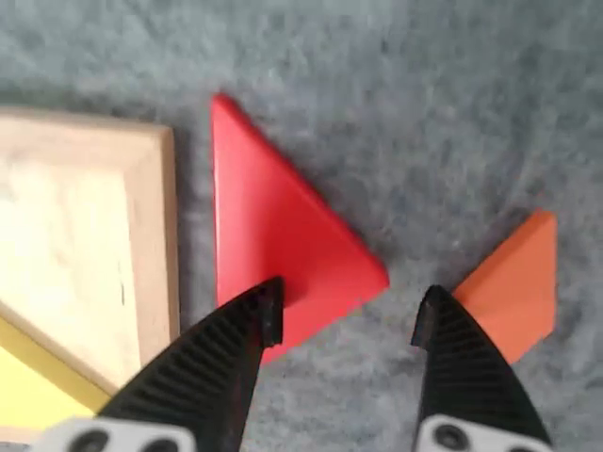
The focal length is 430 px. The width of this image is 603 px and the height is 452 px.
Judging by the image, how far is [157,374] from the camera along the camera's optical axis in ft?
0.292

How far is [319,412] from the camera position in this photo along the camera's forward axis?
155mm

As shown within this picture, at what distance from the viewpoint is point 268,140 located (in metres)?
0.107

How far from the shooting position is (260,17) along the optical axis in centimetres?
9.4

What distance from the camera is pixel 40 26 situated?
9.8 cm

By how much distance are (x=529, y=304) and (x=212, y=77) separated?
10.6cm

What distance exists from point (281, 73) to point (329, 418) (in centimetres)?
12.1

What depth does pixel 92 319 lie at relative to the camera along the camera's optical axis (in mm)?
138

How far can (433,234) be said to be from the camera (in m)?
0.118

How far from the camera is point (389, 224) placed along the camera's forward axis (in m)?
0.117

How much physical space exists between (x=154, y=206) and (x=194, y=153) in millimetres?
19

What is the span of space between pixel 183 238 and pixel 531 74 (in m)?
0.098

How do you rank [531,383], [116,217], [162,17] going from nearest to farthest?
[162,17] < [116,217] < [531,383]

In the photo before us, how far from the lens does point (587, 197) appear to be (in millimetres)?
111

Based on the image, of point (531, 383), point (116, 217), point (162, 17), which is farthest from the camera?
point (531, 383)

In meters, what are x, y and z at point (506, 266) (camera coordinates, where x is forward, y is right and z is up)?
(0.116, 0.056, -0.012)

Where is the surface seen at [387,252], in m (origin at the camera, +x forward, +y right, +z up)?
(0.122, 0.026, -0.009)

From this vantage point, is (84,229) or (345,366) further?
(345,366)

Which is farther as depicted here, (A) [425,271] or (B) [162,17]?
(A) [425,271]

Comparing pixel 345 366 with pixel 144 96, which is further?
pixel 345 366

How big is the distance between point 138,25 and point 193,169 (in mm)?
35

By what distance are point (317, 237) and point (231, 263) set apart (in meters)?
0.027

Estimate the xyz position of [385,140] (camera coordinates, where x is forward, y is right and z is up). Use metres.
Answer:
(0.106, 0.022, 0.020)
